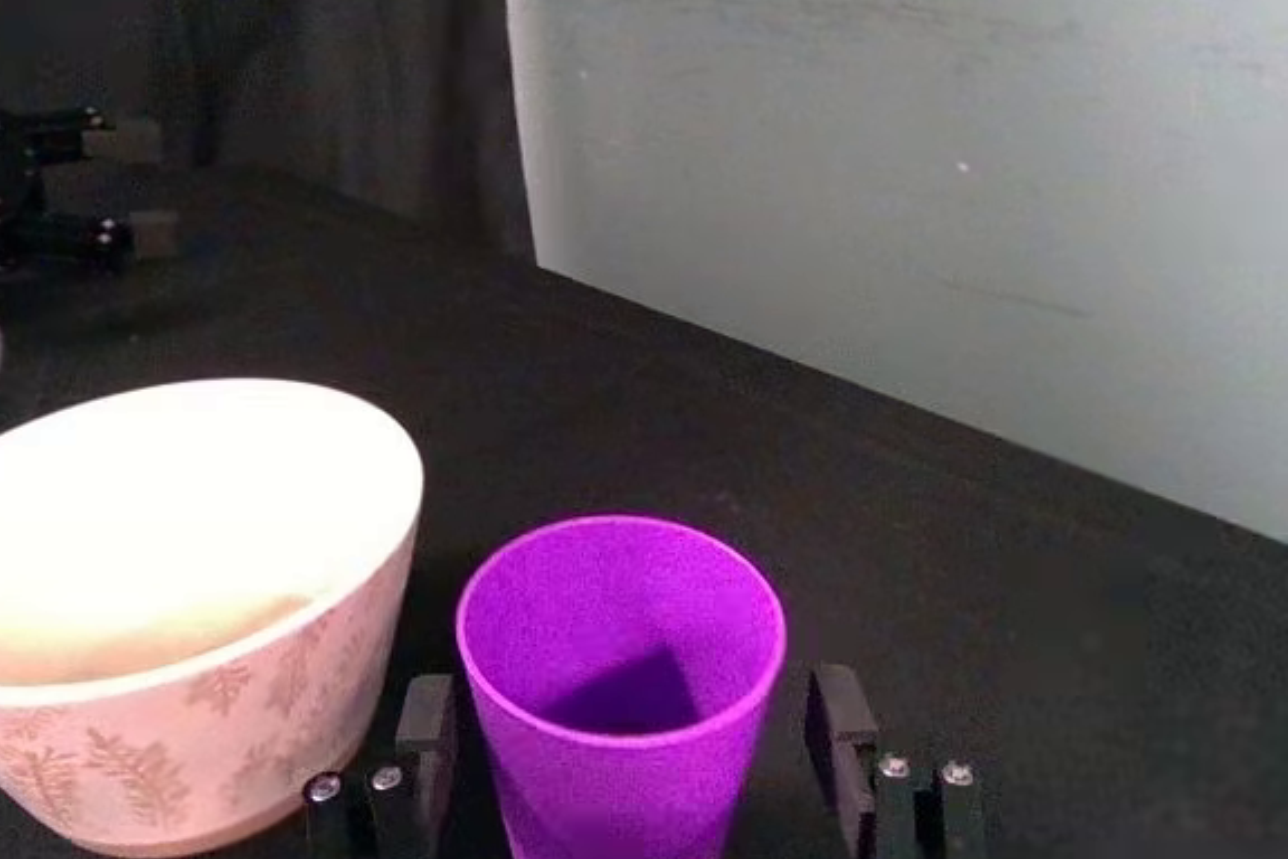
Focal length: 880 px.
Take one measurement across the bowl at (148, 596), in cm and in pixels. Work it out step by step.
True size ≈ 13.1 cm
Edge pixels: (140, 390), (140, 857)
Size in pixels = 857 - 390 = 467 px
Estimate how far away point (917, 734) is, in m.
0.257
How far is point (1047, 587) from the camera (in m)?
0.305
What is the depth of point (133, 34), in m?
0.773
